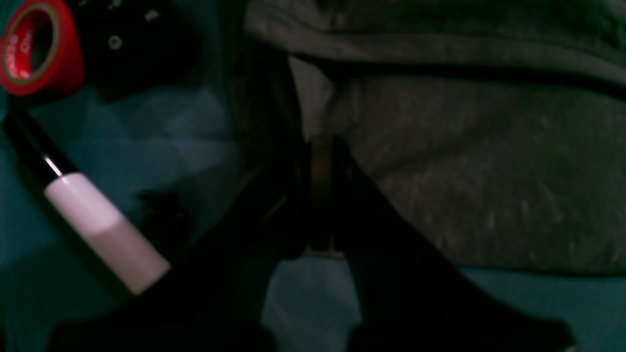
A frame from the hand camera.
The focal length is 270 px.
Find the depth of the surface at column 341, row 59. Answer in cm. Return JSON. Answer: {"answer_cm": 10.9}
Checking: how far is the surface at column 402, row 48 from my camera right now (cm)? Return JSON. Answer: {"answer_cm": 10.9}
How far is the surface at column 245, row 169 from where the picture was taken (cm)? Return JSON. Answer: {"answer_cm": 11.5}
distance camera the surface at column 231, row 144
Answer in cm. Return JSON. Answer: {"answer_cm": 11.5}
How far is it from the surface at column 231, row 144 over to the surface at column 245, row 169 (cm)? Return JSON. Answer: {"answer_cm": 1.3}
